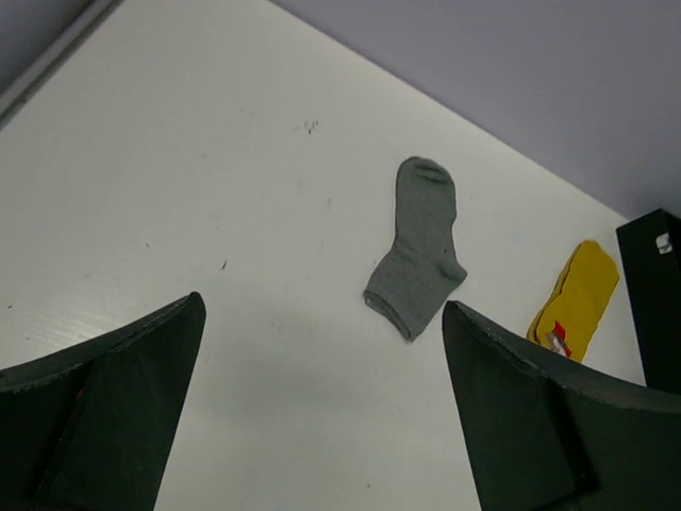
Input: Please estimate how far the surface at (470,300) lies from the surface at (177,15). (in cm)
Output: Just about 48.7 centimeters.
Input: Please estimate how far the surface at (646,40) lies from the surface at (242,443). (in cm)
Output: Just about 62.7 centimeters.
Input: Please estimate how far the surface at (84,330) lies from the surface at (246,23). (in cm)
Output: Just about 41.5 centimeters.
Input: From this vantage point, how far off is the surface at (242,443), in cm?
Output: It's 34.6 centimeters away.
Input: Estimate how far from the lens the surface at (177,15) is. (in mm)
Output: Depth: 485 millimeters.
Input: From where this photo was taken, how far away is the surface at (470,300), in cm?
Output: I'd estimate 50.7 centimeters.
